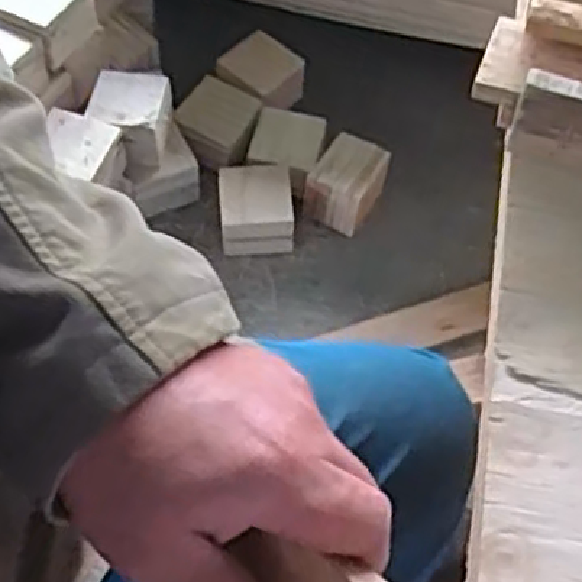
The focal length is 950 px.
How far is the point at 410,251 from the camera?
1.351 meters

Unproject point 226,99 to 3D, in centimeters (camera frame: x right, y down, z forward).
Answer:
(-9.3, -27.7, 135.7)

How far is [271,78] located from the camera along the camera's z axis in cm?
139.1

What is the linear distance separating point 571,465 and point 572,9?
0.291 meters

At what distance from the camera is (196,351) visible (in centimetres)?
35.7

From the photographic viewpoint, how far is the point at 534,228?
55.6cm

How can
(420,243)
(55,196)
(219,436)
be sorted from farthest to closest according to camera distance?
(420,243) > (55,196) > (219,436)

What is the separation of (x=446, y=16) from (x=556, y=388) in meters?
0.968

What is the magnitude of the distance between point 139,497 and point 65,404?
0.134ft

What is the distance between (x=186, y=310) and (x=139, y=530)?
0.079m

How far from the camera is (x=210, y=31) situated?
1.417 meters

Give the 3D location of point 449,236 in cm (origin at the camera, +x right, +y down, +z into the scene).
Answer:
(22.2, -7.6, 132.6)

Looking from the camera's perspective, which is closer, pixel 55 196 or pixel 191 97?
pixel 55 196

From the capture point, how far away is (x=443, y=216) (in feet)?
4.373

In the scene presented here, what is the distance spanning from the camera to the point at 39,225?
0.362 metres

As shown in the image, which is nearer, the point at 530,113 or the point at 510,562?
the point at 510,562

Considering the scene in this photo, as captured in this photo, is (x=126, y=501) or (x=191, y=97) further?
(x=191, y=97)

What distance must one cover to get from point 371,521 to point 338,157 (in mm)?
968

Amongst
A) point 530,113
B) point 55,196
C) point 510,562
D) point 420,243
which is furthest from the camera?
point 420,243

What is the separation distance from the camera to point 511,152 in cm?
58.0

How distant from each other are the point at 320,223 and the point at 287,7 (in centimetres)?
35.8

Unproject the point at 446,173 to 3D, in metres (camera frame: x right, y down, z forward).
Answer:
(0.219, -0.166, 1.328)

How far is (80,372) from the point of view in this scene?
1.093 feet
